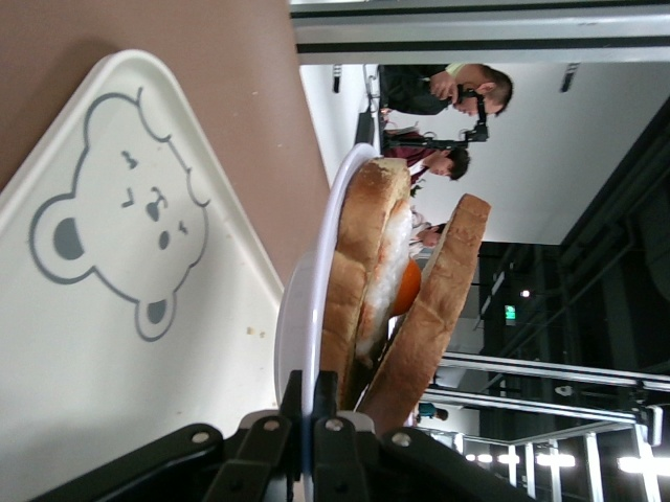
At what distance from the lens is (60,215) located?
0.158 metres

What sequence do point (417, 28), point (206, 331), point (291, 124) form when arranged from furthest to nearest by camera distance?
1. point (291, 124)
2. point (417, 28)
3. point (206, 331)

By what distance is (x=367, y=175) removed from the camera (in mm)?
182

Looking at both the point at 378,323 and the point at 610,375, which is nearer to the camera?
the point at 378,323

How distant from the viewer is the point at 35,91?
14.6cm

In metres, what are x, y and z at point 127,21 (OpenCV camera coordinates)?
(-0.099, -0.109, 0.188)

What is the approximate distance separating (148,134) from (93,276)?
0.253 ft

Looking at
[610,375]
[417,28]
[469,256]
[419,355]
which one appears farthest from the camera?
[610,375]

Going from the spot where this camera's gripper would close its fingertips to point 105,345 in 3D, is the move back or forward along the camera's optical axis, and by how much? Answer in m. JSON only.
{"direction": "forward", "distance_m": 0.021}

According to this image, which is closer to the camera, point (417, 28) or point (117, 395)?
point (117, 395)

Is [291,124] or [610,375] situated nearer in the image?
[291,124]

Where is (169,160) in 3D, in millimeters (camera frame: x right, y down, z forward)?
(-94, -53, 224)

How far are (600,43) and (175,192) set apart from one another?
34.6 cm

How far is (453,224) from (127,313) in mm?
168

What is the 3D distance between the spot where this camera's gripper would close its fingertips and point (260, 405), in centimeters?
24.9

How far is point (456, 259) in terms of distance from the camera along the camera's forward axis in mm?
193

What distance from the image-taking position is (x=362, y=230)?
172 millimetres

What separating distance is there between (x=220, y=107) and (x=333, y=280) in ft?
0.577

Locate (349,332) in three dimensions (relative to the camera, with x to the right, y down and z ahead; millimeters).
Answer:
(5, 32, 171)

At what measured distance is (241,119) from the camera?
31.4cm

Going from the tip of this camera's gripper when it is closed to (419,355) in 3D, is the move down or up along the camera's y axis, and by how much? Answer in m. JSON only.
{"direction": "up", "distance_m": 0.020}

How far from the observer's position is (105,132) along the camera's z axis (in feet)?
0.581

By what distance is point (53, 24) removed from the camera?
0.152 meters

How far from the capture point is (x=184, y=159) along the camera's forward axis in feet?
0.784

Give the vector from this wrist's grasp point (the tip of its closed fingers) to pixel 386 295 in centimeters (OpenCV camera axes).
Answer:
(3.3, -4.4, 2.2)

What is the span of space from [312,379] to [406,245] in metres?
0.089

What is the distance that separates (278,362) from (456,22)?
310 mm
